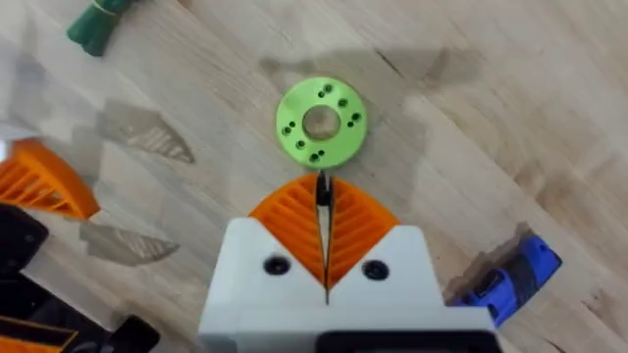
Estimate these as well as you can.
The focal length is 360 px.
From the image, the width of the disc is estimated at 88 mm.
